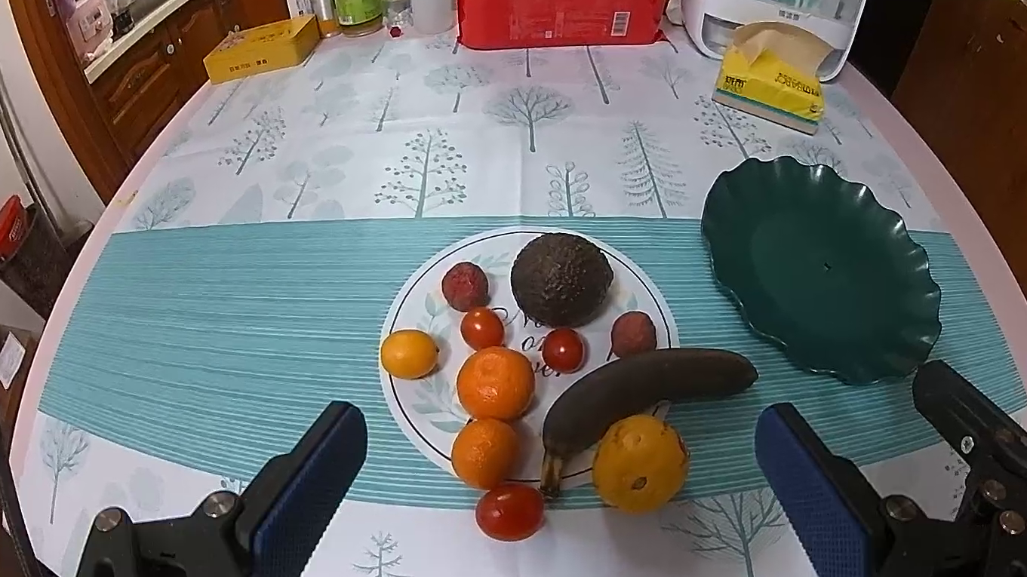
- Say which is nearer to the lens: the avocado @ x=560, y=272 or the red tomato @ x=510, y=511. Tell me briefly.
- The red tomato, it seems.
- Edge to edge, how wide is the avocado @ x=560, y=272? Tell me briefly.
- Maybe 61 mm.
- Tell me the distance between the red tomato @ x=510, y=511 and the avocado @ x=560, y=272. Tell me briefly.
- Somewhere around 141 mm.
